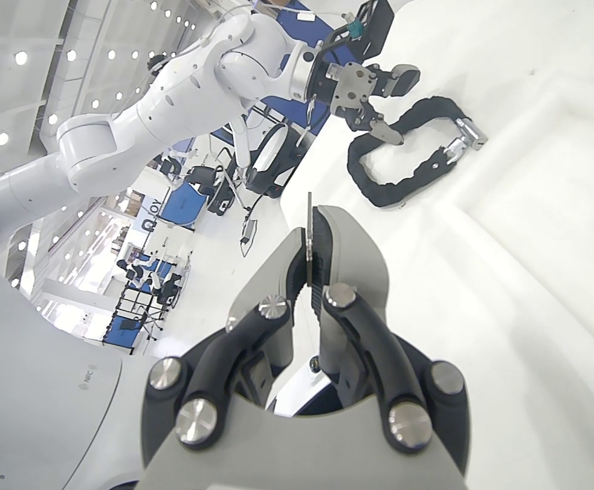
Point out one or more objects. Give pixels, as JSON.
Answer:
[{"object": "key", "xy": [309, 209]}]

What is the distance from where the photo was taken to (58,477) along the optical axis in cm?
35.3

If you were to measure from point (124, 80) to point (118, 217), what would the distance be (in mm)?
3034

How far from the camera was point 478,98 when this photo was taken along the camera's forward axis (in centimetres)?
34.8

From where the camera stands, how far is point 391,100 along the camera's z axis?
0.526 meters

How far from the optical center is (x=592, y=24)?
250mm

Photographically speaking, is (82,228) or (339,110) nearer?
(339,110)

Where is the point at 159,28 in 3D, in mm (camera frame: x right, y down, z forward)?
(-2969, -4729, 5862)

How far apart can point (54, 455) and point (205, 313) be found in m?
3.221

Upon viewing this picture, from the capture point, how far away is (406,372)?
0.068 metres

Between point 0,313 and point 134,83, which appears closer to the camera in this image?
point 0,313

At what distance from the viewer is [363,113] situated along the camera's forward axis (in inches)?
15.50

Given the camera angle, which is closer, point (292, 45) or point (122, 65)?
point (292, 45)

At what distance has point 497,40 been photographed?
0.355m

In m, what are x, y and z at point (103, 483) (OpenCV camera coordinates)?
(-0.253, 0.313, 0.372)

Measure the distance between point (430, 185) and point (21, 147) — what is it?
624.5 cm

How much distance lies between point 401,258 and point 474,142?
0.158 m

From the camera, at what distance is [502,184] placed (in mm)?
283
